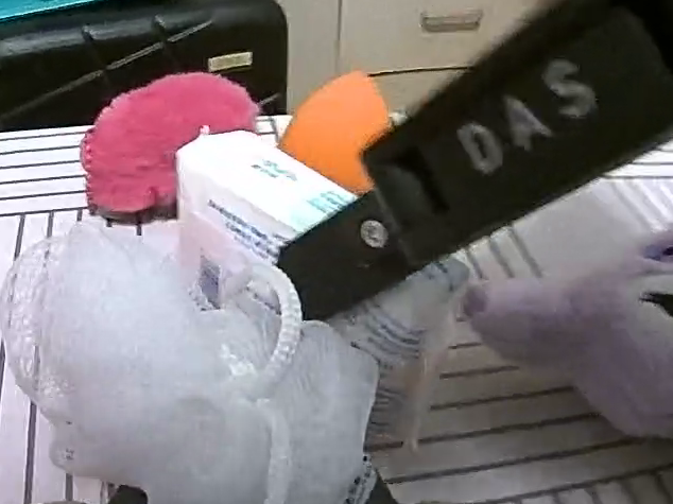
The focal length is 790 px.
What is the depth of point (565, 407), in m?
0.194
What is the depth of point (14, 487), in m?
0.176
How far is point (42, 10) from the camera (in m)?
0.732
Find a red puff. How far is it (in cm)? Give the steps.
Position in the image: (132, 142)
Edge pixels: (89, 201), (224, 77)
Size in the image = √((224 − 89)² + (201 − 77)²) = 183 px
Real size ≈ 5.9 cm
Distance = focal length × real size / size in the image = 790 × 5.9 / 183 = 25.5 cm
